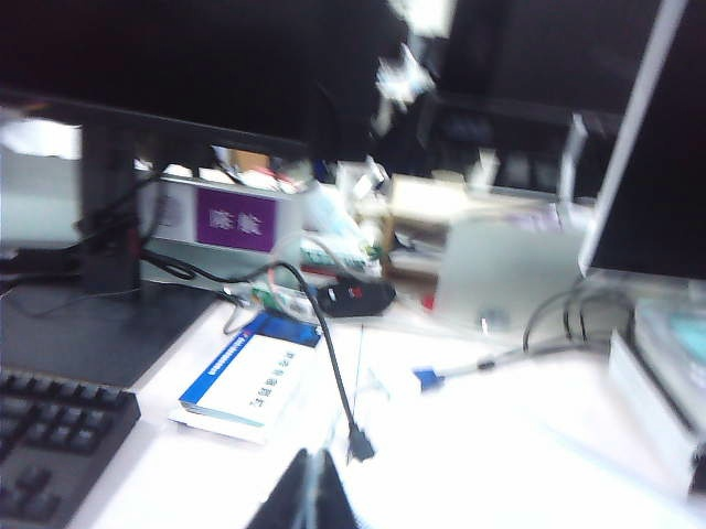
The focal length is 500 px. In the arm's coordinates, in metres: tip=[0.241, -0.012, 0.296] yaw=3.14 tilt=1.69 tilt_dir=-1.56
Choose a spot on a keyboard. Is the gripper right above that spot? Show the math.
Keyboard: at (55, 442)
Spot straight below the gripper: below the picture
Gap right in the picture ≈ -0.219 m
Gap up in the picture ≈ 0.244 m
Picture right, in the arm's axes = (cos(yaw), sin(yaw)) = (cos(3.14), sin(3.14)) = (-1.000, 0.002)
Picture up, in the arm's axes = (-sin(yaw), cos(yaw)) = (-0.002, -1.000)
Move = gap right × picture right + gap up × picture up = -0.219 × (-1.000, 0.002) + 0.244 × (-0.002, -1.000) = (0.219, -0.244) m
New position = tip + move = (0.241, -0.012) + (0.219, -0.244) = (0.460, -0.256) m
Length of the move = √(0.219² + (-0.244)²) = 0.328 m
Lined up (within 0.02 m)? 0.328 ≥ 0.02, so no
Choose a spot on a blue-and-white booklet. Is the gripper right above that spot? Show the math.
Blue-and-white booklet: at (248, 380)
Spot straight below the gripper: below the picture
Gap right in the picture ≈ -0.091 m
Gap up in the picture ≈ 0.358 m
Picture right, in the arm's axes = (cos(yaw), sin(yaw)) = (cos(3.14), sin(3.14)) = (-1.000, 0.002)
Picture up, in the arm's axes = (-sin(yaw), cos(yaw)) = (-0.002, -1.000)
Move = gap right × picture right + gap up × picture up = -0.091 × (-1.000, 0.002) + 0.358 × (-0.002, -1.000) = (0.090, -0.358) m
New position = tip + move = (0.241, -0.012) + (0.090, -0.358) = (0.331, -0.370) m
Length of the move = √(0.090² + (-0.358)²) = 0.369 m
Lined up (within 0.02 m)? 0.369 ≥ 0.02, so no
